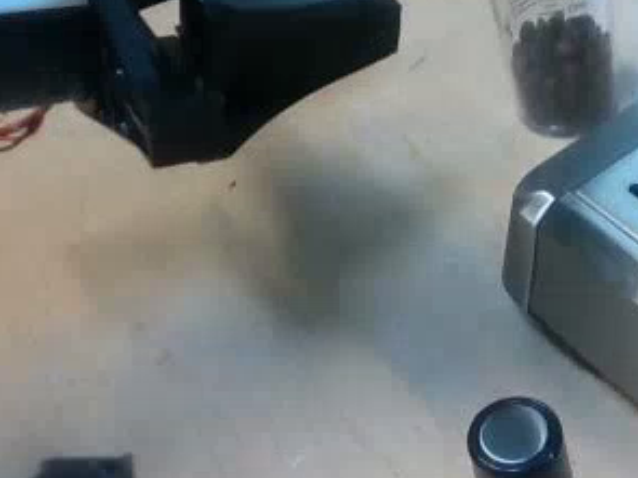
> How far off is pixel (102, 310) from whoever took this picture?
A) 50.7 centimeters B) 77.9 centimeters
A
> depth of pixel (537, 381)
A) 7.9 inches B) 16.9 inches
B
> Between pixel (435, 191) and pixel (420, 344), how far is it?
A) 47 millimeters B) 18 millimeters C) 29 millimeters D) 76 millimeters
D
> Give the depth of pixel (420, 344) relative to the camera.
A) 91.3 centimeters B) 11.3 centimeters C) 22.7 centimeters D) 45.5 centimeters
D
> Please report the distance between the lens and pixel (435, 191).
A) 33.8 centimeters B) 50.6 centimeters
B
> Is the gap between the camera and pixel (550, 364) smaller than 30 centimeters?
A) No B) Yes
A
